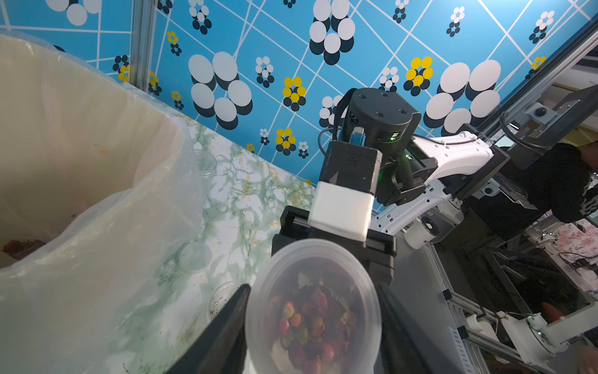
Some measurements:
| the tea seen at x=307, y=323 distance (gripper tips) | 15 millimetres |
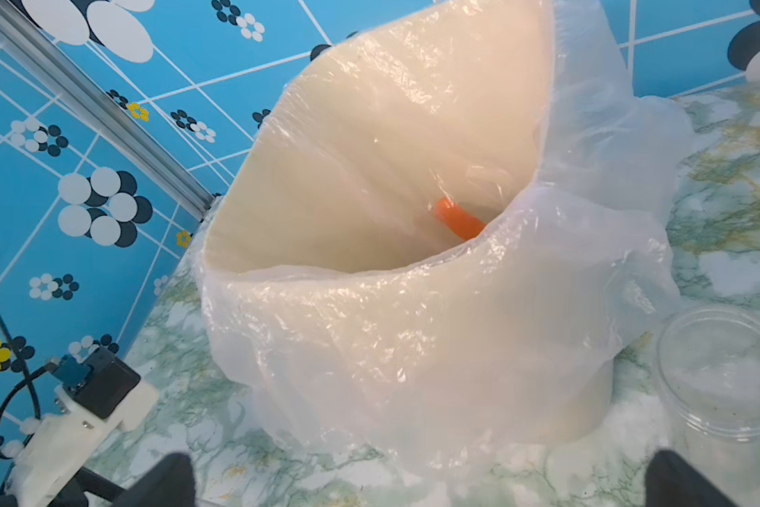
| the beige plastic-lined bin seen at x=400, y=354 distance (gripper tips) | 97 millimetres |
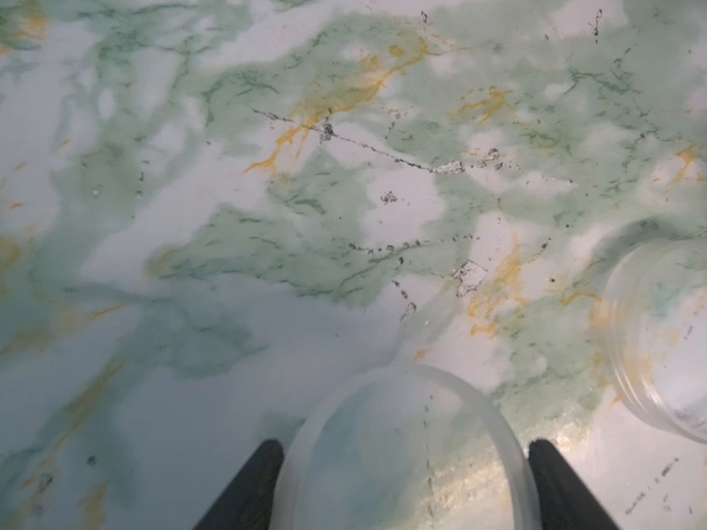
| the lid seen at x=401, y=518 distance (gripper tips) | 46 millimetres |
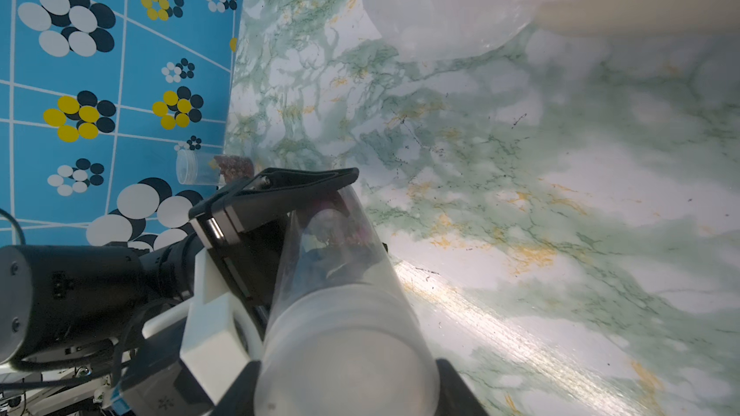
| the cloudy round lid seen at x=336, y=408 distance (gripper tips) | 14 millimetres |
